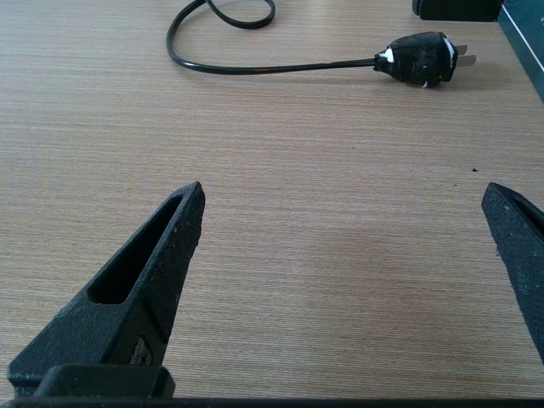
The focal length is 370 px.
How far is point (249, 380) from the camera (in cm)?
11.5
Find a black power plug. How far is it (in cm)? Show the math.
Position in the image: (420, 57)
Opposite edges: (417, 33), (430, 86)
Size in the image = sqrt((430 - 417)**2 + (86 - 33)**2) = 55 px
Real size ~ 3.2 cm
Distance from the camera = focal length * real size / size in the image = 370 * 3.2 / 55 = 21.5 cm
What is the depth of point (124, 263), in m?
0.082
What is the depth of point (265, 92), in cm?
21.9
